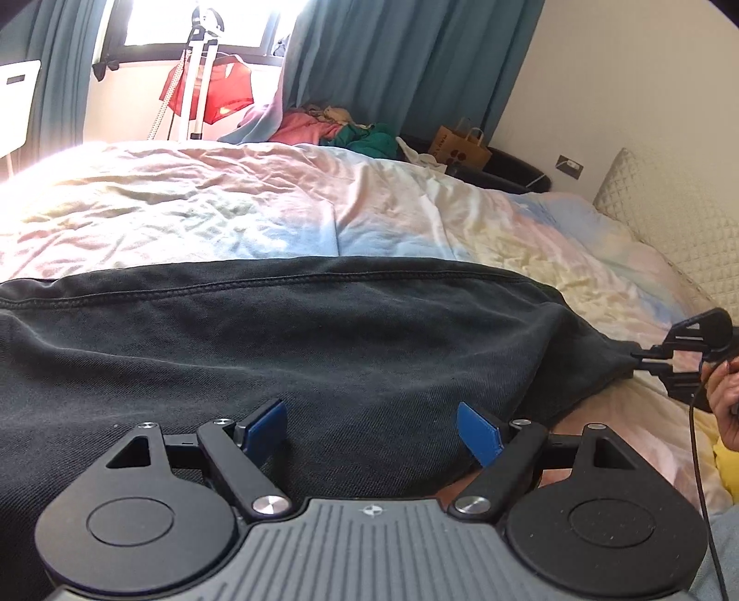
| the dark grey garment seen at 323,351 distance from lens | 0.258 m |
| the brown paper bag seen at 457,148 depth | 1.765 m |
| range to the spot at pixel 336,34 | 1.217 m |
| the pastel duvet seen at 231,207 depth value | 0.457 m |
| the spot at pixel 276,79/the spot at pixel 239,334 farther from lens | the spot at pixel 276,79 |
